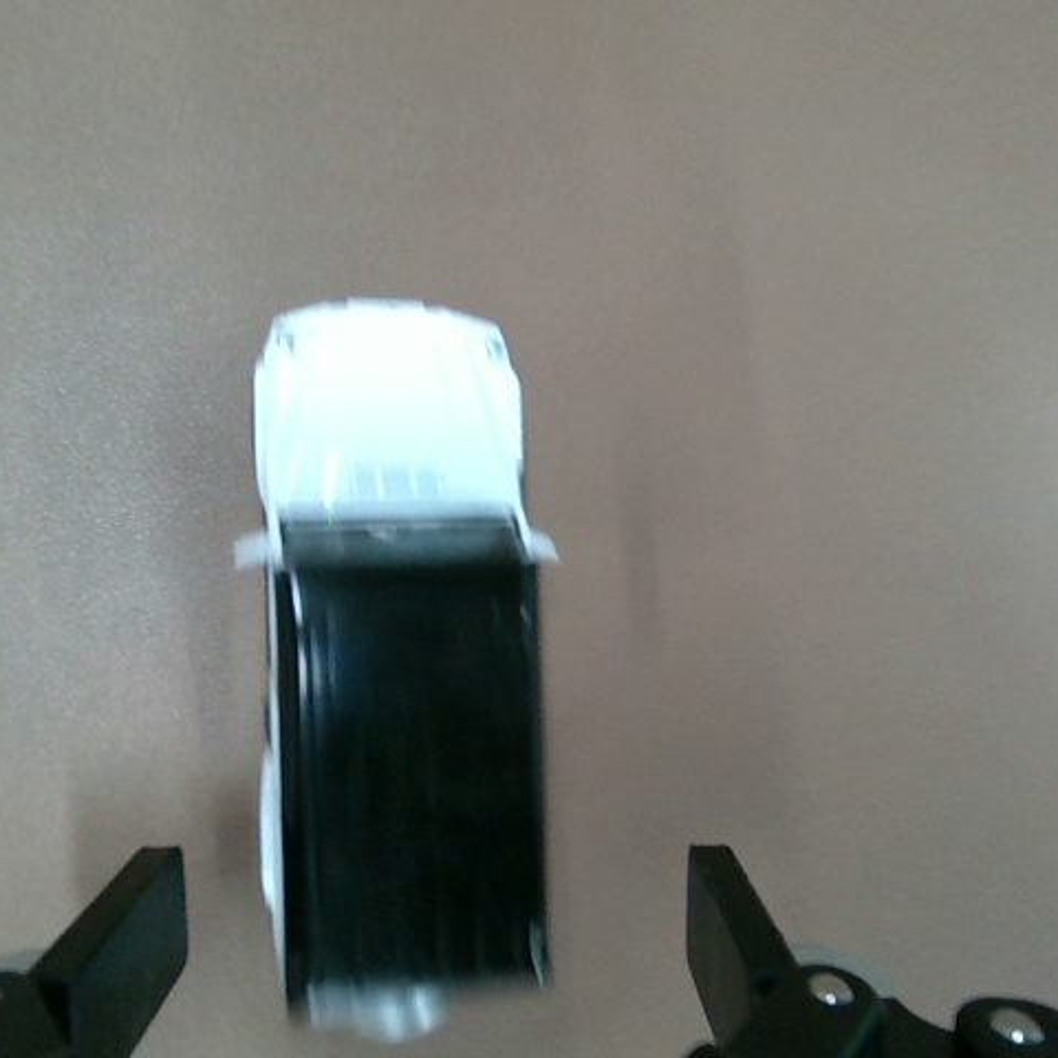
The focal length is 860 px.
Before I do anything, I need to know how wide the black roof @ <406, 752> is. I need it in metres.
0.038 m.
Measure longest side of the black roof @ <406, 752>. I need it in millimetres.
66 mm.
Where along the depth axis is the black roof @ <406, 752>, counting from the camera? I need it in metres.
0.124 m.
